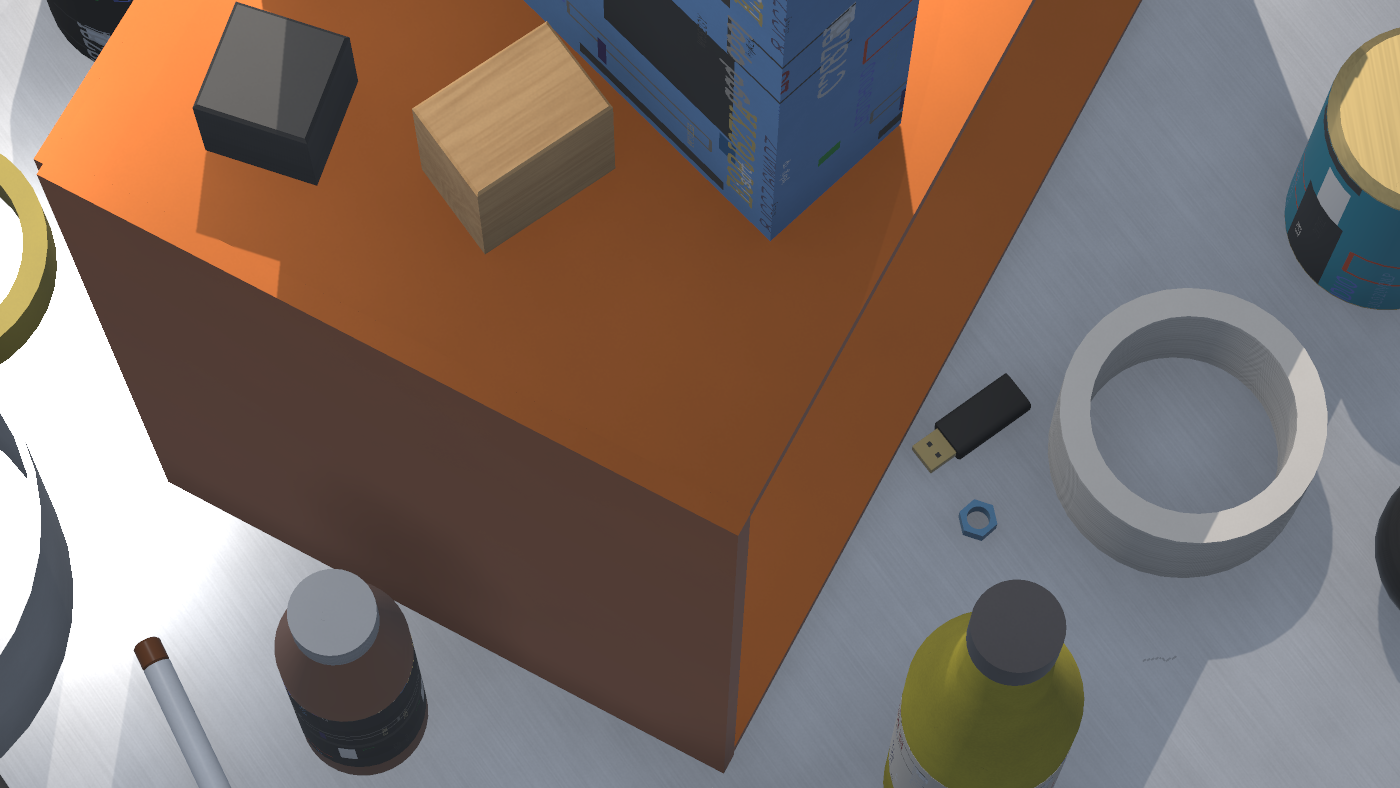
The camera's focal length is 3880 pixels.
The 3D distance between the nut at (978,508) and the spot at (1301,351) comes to 0.13 metres.
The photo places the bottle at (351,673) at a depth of 1.31 metres.
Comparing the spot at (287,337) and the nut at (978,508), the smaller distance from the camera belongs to the spot at (287,337).
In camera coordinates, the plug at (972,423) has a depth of 1.46 metres.
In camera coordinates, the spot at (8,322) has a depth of 1.45 metres.
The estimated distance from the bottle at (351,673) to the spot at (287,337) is 0.17 metres.
